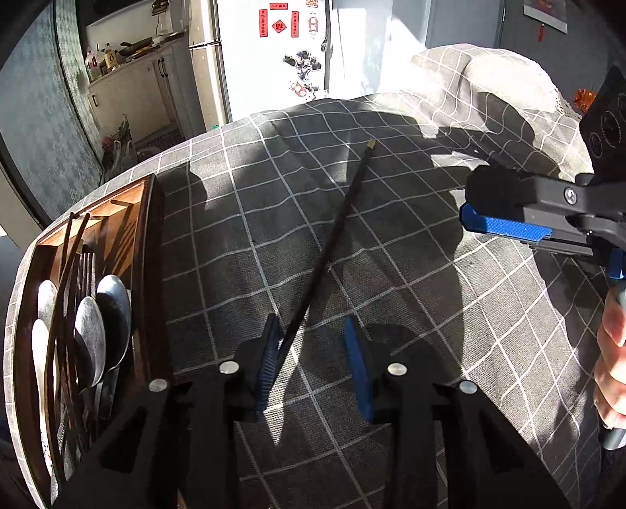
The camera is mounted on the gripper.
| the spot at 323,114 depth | 265 millimeters |
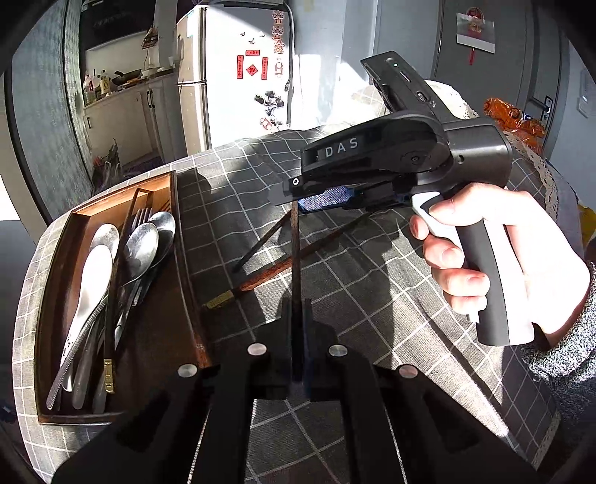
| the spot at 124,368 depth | 108 millimeters |
